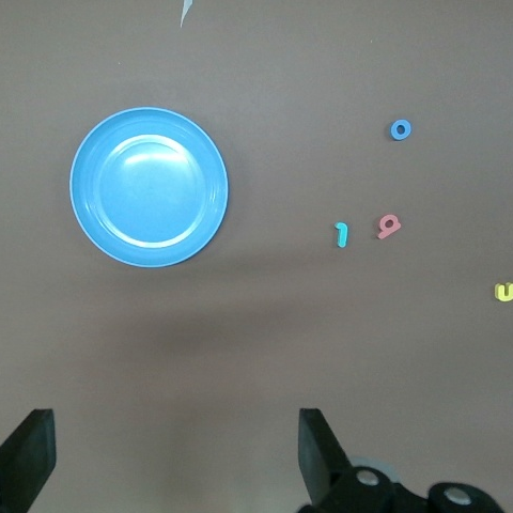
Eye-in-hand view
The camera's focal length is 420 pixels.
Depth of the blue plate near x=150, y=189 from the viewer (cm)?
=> Roughly 53.4 cm.
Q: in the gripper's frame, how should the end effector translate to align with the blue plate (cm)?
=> Move 6.0 cm left and 12.1 cm up.
